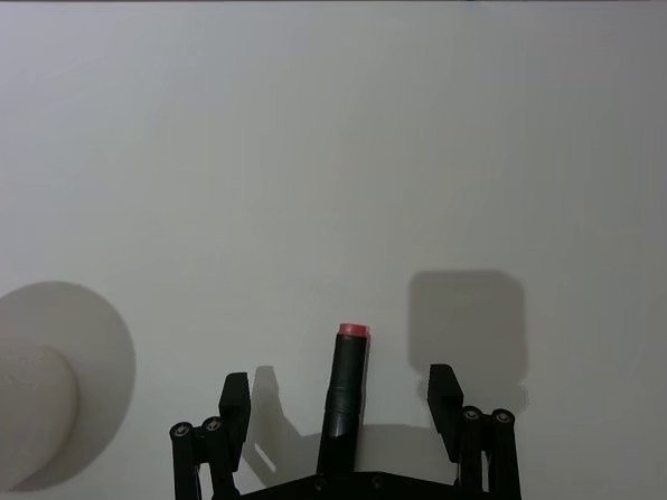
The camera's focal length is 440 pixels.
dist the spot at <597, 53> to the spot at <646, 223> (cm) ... 10.0
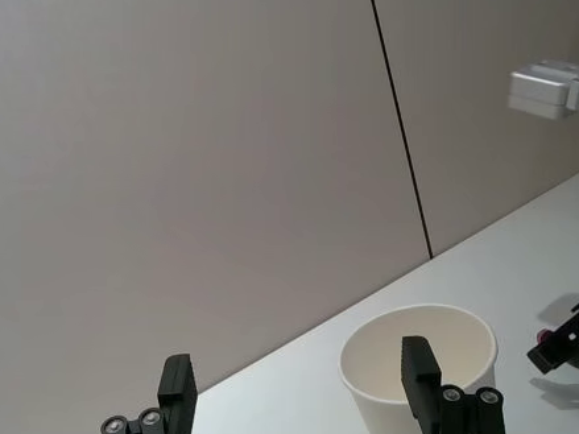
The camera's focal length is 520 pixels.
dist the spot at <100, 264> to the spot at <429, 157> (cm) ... 36.8
